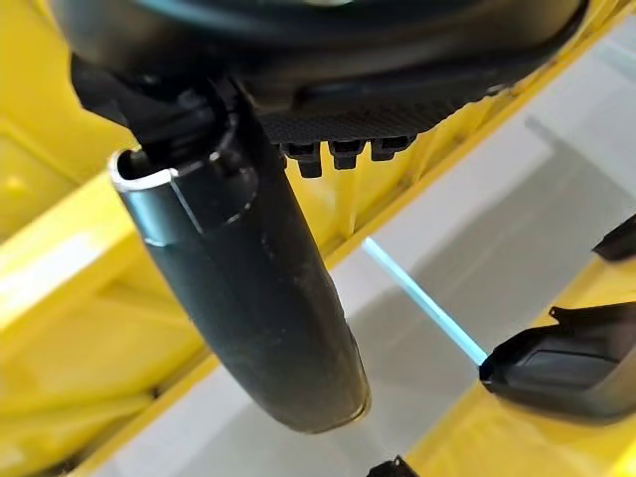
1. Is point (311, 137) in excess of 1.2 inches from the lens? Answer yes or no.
Yes
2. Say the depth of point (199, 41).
About 43 millimeters.
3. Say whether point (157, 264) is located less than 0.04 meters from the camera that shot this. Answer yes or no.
No
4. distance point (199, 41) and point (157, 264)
The distance is about 40 millimeters.
